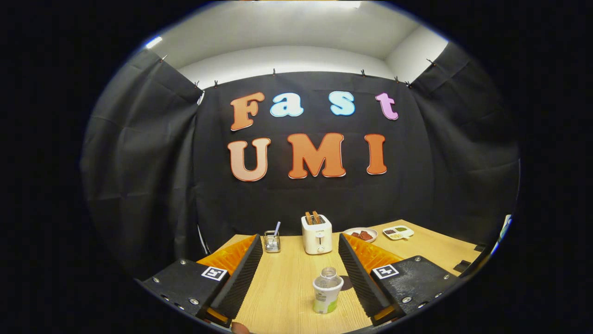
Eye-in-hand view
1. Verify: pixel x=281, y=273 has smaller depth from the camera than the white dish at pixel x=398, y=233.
yes
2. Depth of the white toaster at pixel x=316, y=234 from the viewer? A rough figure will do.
It's about 20 inches away.
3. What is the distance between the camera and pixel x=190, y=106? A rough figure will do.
Its depth is about 34 inches.
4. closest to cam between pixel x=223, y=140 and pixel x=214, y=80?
Pixel x=223, y=140 is closest.
